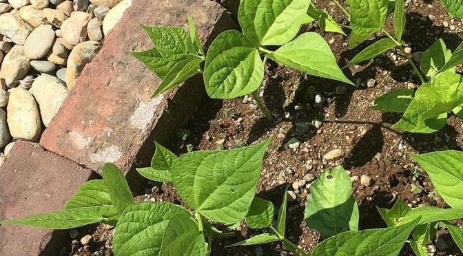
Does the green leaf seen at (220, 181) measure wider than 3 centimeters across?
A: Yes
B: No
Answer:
A: Yes
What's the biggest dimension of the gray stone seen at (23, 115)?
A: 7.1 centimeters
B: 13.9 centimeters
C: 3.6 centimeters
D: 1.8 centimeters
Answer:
A: 7.1 centimeters
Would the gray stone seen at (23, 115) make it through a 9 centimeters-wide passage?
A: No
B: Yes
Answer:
B: Yes
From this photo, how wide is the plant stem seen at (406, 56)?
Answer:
0.5 centimeters.
